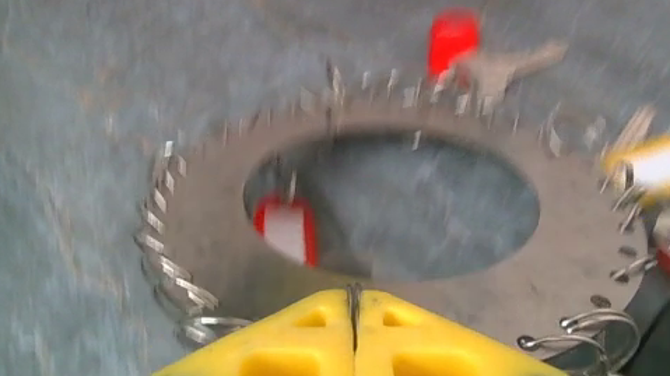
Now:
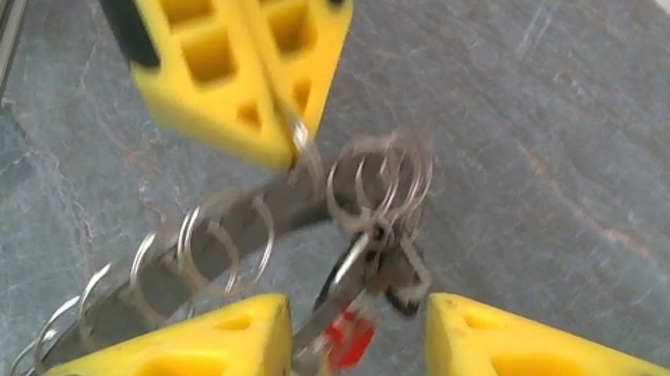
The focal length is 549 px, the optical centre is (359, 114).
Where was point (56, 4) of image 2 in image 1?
out of view
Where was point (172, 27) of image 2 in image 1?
moved
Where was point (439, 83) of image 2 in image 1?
out of view
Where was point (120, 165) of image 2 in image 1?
[75, 111]
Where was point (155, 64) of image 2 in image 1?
moved
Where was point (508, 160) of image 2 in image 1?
out of view
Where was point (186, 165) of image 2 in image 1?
[158, 78]
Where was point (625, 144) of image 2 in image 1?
out of view
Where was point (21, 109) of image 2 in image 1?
out of view
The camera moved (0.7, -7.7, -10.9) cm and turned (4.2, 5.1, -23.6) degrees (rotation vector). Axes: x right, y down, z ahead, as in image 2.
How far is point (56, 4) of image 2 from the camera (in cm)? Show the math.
Same point in image 1: out of view, so can't triangulate
Depth by eye ≈ 46.2 cm
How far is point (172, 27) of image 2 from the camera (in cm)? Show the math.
Same point in image 1: it moved, so can't triangulate
Depth by eye ≈ 11.9 cm
